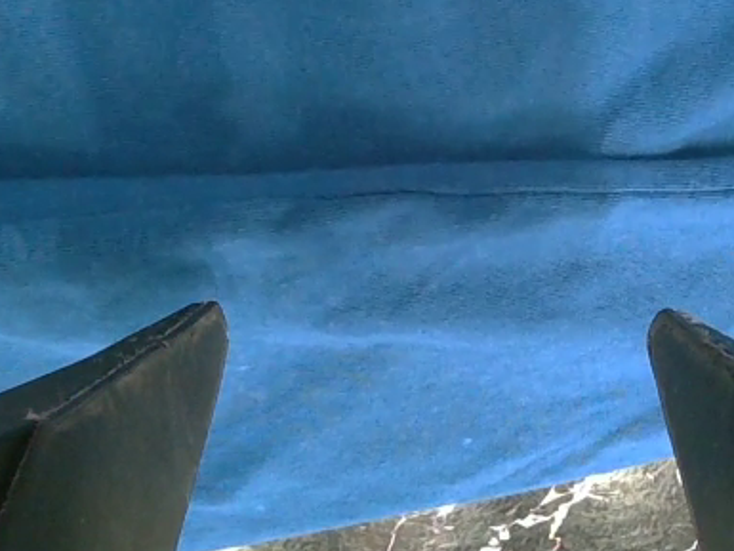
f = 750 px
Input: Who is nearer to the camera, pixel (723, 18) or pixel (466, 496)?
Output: pixel (723, 18)
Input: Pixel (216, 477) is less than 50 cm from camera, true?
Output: yes
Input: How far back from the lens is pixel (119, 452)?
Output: 10.7 cm
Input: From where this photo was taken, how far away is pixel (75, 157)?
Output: 14.7 cm
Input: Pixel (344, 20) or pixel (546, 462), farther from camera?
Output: pixel (546, 462)
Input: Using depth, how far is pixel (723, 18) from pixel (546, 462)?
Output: 13.2 cm
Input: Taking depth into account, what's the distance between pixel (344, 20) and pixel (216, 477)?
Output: 12.4 cm
